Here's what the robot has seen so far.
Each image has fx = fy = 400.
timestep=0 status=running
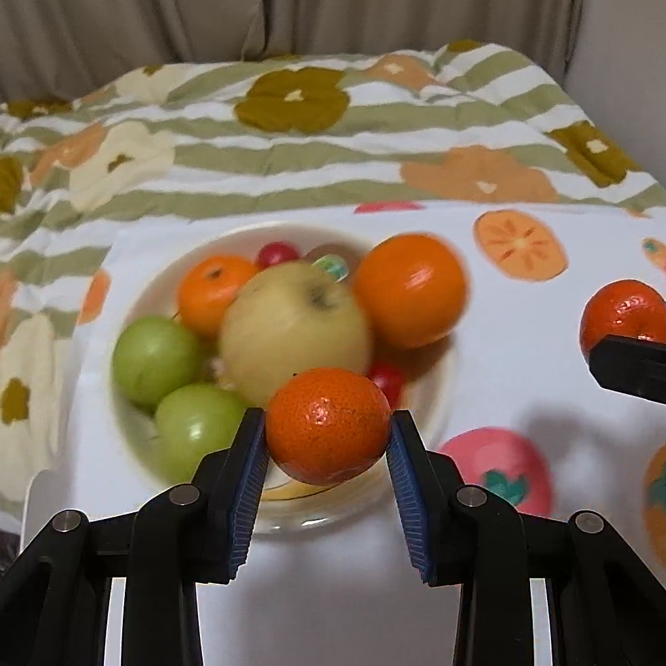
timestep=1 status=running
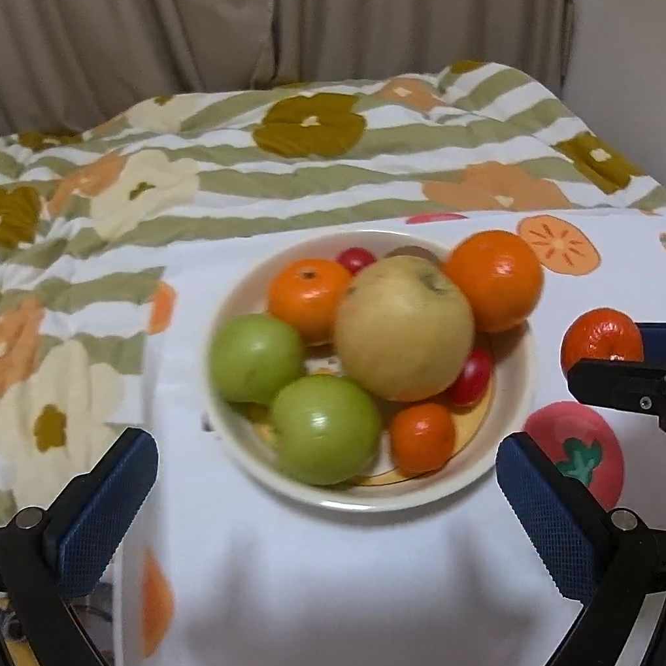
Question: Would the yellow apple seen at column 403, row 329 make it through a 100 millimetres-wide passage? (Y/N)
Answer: Y.

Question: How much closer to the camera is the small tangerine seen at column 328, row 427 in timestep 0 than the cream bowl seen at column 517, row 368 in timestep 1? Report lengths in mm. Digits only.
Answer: 112

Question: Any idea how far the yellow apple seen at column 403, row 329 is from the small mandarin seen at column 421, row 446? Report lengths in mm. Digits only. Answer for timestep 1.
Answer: 59

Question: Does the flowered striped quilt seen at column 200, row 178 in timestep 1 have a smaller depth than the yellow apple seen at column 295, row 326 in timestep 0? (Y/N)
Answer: N.

